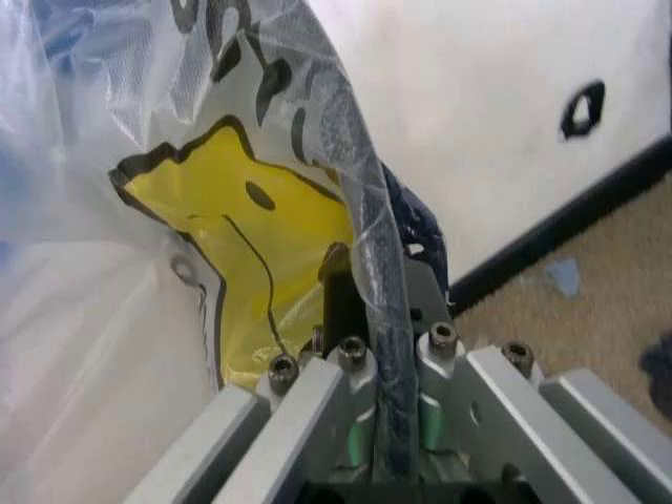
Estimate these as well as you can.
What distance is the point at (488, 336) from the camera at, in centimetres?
50.3 centimetres.
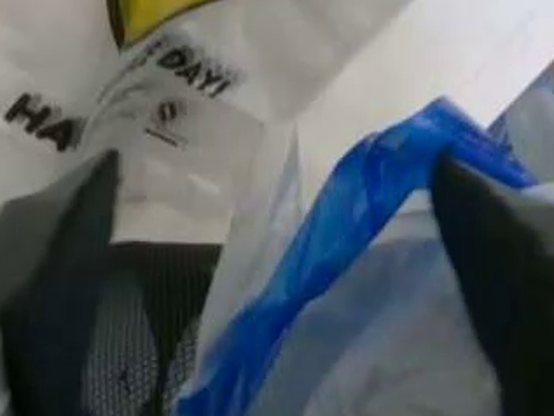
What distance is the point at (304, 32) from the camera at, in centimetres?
39.8 centimetres.
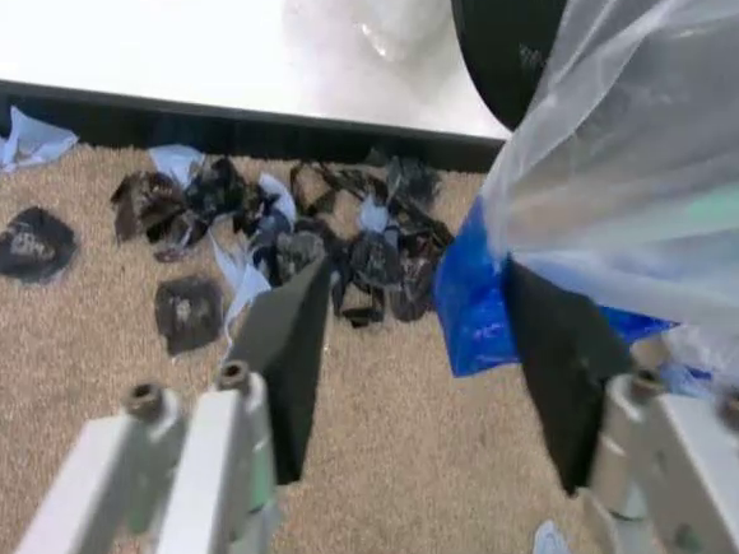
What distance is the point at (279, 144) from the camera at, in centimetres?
49.1 centimetres.
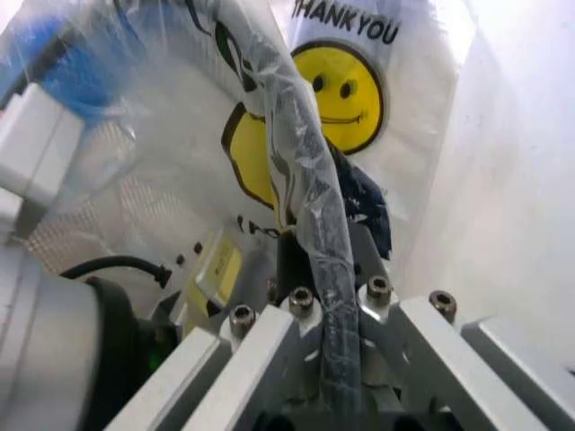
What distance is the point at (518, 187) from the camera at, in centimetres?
36.3 centimetres.
